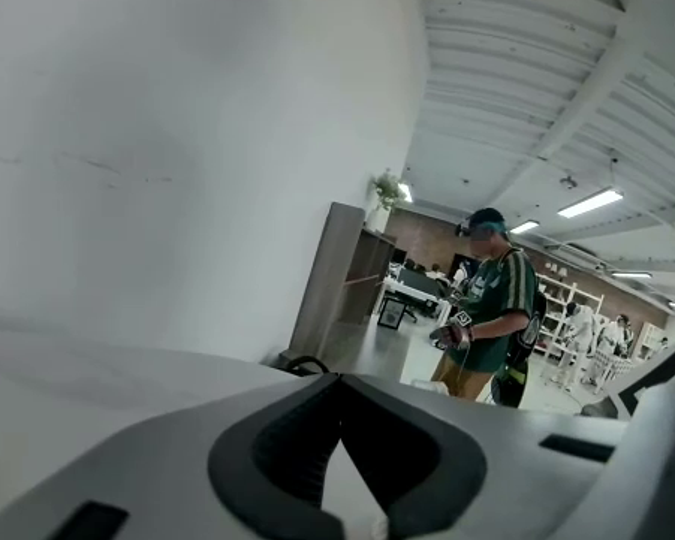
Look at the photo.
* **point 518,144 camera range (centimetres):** 204.9
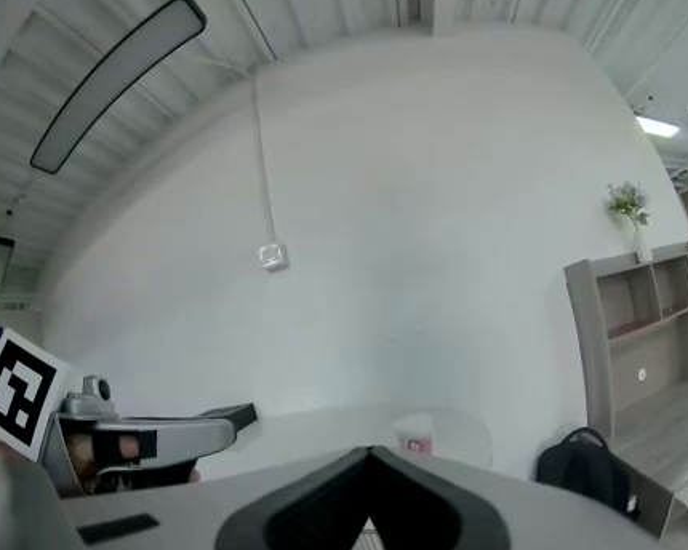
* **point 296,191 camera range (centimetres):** 96.0
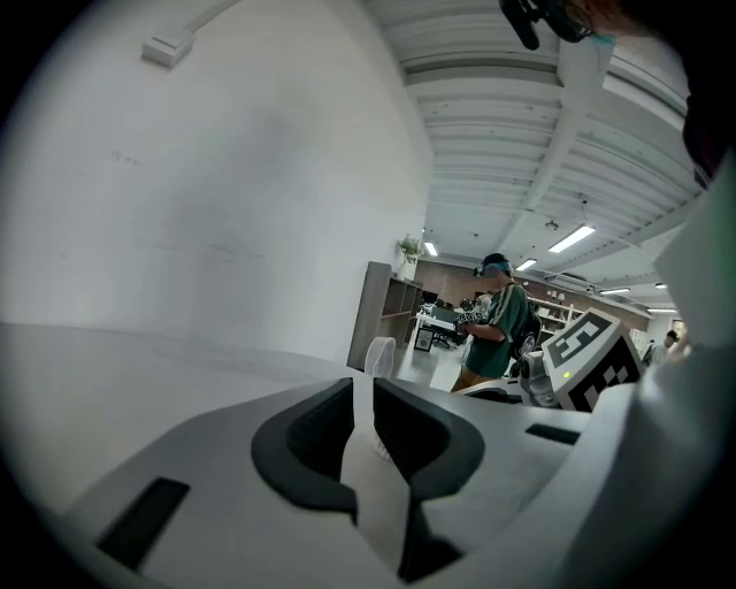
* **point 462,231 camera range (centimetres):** 373.7
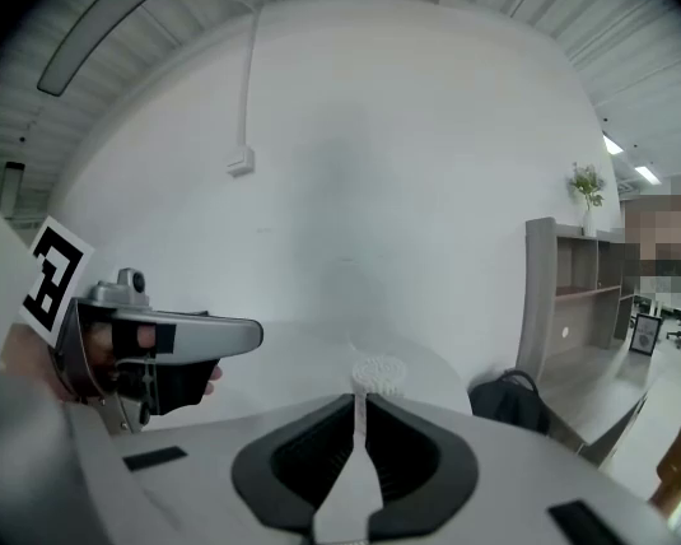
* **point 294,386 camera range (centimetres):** 27.6
